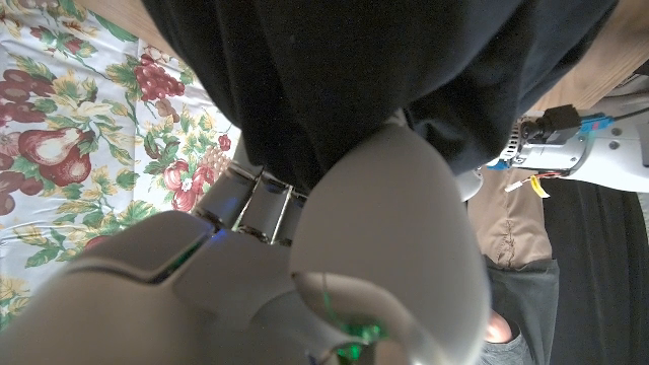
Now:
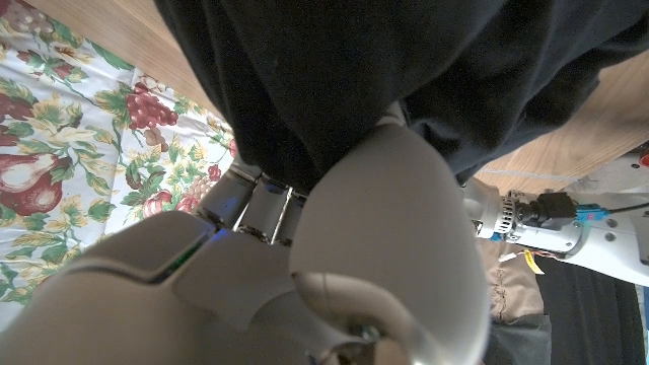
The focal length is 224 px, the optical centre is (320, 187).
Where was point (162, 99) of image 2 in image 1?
[168, 70]
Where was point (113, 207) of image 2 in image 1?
[137, 176]
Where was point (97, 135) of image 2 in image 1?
[113, 108]
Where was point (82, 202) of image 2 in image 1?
[110, 172]
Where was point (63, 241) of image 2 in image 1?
[99, 208]
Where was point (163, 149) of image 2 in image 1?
[175, 120]
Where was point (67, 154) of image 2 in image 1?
[89, 128]
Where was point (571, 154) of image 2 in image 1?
[577, 83]
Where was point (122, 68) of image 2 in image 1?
[126, 40]
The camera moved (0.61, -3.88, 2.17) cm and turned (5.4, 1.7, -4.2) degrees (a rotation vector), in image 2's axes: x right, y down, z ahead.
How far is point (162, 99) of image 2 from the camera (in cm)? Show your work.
Match in image 1: (168, 70)
Lens distortion: small, but non-square pixels can throw off triangulation
Estimated depth ≈ 46.3 cm
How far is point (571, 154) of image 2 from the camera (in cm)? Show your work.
Match in image 1: (577, 83)
Lens distortion: small, but non-square pixels can throw off triangulation
Estimated depth ≈ 33.8 cm
